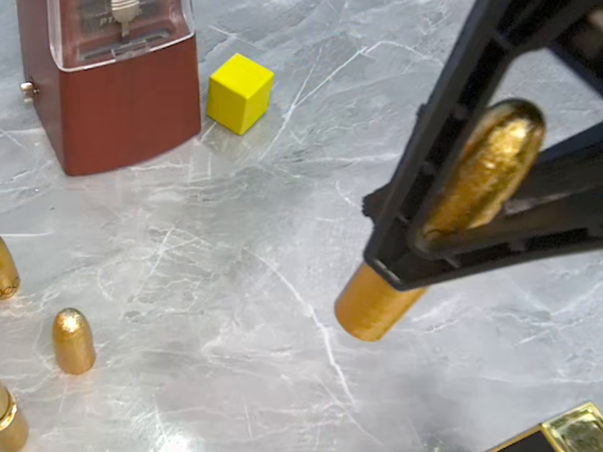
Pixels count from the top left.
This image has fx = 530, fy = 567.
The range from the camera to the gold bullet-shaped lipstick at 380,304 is 166 millimetres.
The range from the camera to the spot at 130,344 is 253 millimetres.
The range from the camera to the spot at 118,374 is 244 millimetres.
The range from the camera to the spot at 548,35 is 108 millimetres.
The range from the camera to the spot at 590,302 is 341 millimetres.
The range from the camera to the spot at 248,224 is 313 millimetres.
